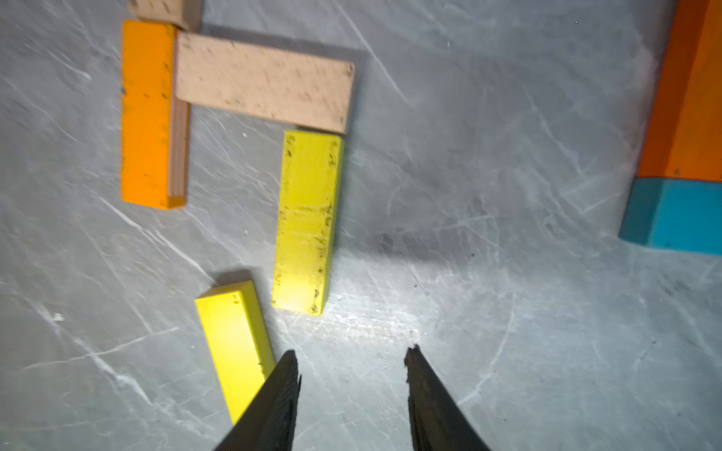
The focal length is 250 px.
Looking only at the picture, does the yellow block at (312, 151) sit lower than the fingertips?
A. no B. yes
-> A.
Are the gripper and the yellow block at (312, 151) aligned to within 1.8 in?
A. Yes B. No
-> B.
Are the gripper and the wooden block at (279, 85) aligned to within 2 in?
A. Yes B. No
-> B.
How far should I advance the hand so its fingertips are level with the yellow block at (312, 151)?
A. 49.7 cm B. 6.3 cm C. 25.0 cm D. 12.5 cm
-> B.
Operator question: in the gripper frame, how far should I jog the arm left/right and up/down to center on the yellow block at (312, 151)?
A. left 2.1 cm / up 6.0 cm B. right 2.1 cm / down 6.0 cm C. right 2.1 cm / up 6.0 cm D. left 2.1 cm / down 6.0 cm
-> A.
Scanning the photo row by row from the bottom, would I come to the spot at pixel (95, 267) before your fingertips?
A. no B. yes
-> A.
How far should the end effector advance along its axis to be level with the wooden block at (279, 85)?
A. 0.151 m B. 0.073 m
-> B.
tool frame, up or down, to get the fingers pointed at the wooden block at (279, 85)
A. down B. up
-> B.
